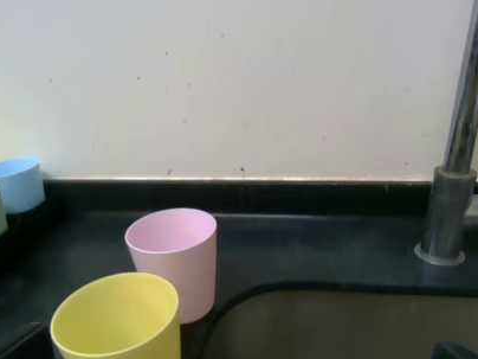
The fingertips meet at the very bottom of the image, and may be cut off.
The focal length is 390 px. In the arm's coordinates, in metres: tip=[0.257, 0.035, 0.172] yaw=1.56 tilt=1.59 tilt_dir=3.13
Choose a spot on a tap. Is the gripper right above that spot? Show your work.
Tap: pixel (466, 132)
Going straight down, the gripper lands: below the image
Offset right in the image ≈ 0.196 m
Offset up in the image ≈ 0.275 m
Image right, in the arm's axes = (cos(yaw), sin(yaw)) = (cos(1.56), sin(1.56)) = (0.011, 1.000)
Image up, in the arm's axes = (-sin(yaw), cos(yaw)) = (-1.000, 0.011)
Move = offset right · image right + offset up · image up = 0.196 · (0.011, 1.000) + 0.275 · (-1.000, 0.011) = (-0.273, 0.199) m
Target = tip + move = (0.257, 0.035) + (-0.273, 0.199) = (-0.016, 0.234) m
Distance to move = √((-0.273)² + 0.199²) = 0.338 m
Lined up (within 0.02 m)? 0.338 ≥ 0.02, so no
